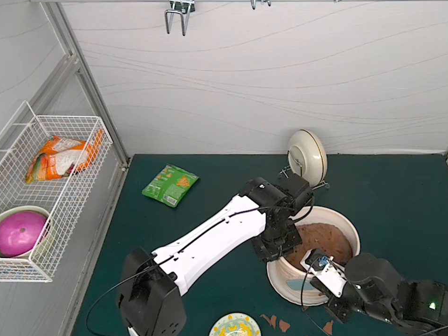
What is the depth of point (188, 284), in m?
0.489
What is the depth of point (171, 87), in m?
1.056
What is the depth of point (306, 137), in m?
1.027
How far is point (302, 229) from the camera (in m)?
0.928
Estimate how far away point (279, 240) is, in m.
0.684
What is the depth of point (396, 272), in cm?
53.6
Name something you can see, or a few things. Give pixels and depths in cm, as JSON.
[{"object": "green snack packet", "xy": [171, 184], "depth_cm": 112.0}, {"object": "cream plate on rack", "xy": [306, 155], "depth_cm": 101.1}]
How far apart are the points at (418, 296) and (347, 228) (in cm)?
34.2
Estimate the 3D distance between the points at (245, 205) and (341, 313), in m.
0.273
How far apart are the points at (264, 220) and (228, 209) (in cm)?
6.3
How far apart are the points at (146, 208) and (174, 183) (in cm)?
11.8
